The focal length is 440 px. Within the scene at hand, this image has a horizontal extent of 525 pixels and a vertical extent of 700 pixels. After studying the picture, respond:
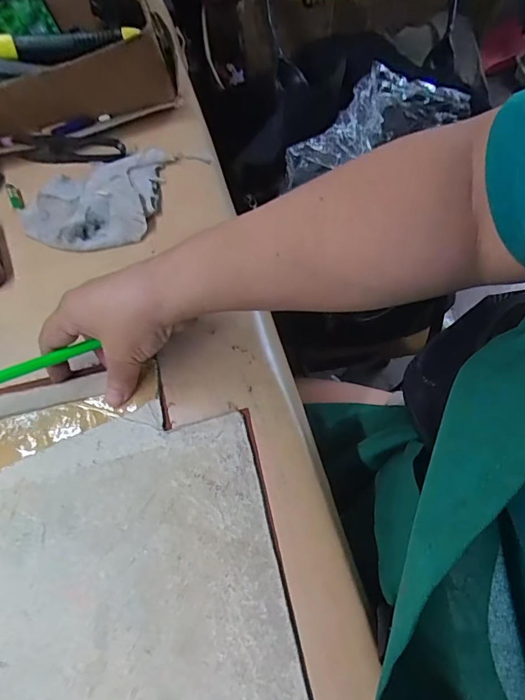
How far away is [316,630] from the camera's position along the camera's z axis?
0.772 feet

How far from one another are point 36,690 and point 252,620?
129 mm

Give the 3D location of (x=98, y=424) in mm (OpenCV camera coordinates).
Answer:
(-114, 58, 333)

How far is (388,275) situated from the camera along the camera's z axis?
0.257m

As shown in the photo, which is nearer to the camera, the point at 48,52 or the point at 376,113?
the point at 48,52

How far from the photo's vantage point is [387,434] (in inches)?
14.07

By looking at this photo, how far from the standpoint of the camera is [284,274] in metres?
0.271

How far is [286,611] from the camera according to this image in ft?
0.807

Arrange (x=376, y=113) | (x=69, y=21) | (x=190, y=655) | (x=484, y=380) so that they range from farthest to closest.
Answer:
(x=376, y=113) → (x=69, y=21) → (x=190, y=655) → (x=484, y=380)

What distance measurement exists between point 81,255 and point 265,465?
0.249 m

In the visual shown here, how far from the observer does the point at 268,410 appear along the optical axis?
32.0 centimetres

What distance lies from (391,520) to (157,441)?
0.175 meters

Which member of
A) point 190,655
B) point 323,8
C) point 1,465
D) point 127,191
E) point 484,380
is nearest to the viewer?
point 484,380

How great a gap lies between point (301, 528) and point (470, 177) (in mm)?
224

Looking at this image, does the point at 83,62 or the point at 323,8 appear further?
the point at 323,8

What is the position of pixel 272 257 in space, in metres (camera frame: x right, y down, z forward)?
(0.008, -0.048, 0.268)

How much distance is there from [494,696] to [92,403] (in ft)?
1.001

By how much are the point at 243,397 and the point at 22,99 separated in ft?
1.115

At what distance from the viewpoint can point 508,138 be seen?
214mm

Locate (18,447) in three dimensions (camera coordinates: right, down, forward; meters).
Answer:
(-0.169, 0.074, 0.334)

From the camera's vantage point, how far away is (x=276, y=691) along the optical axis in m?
0.224

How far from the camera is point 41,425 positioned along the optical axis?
0.339 m

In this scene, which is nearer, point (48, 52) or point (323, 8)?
point (48, 52)
